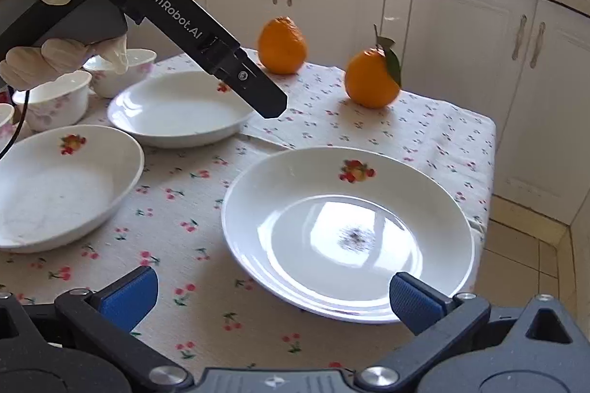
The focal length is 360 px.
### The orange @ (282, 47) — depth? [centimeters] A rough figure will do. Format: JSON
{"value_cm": 53}

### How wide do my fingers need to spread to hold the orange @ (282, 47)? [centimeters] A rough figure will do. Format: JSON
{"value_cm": 8}

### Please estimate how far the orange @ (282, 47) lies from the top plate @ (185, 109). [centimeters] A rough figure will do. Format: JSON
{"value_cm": 19}

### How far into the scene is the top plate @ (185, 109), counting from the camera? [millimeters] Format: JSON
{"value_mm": 445}

